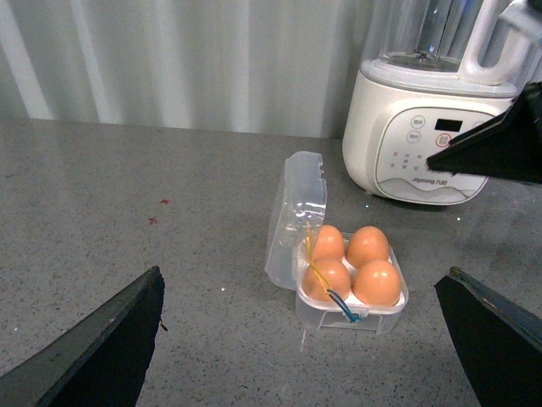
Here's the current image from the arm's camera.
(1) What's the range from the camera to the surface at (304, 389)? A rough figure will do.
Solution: 26 cm
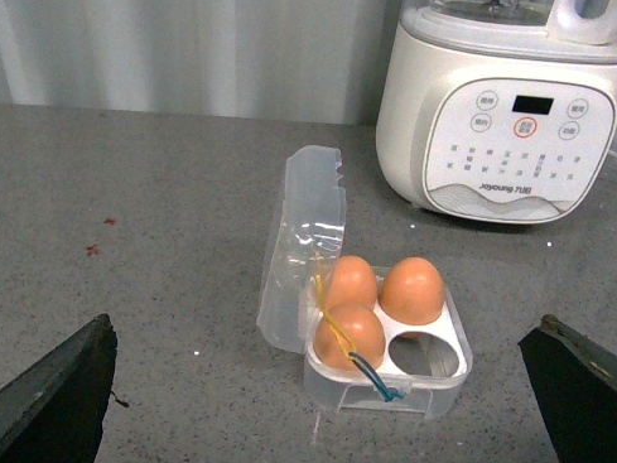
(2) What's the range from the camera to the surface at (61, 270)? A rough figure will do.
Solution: 39 cm
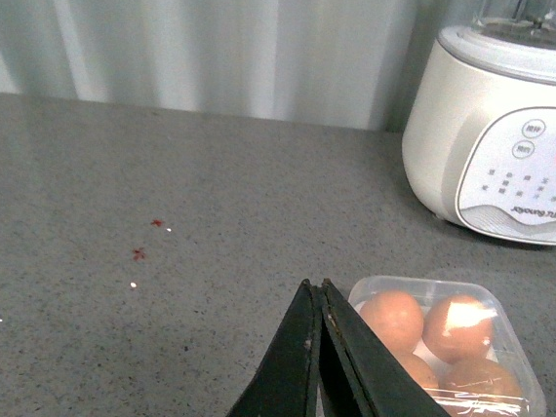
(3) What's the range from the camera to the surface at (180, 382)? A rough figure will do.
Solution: 25 cm
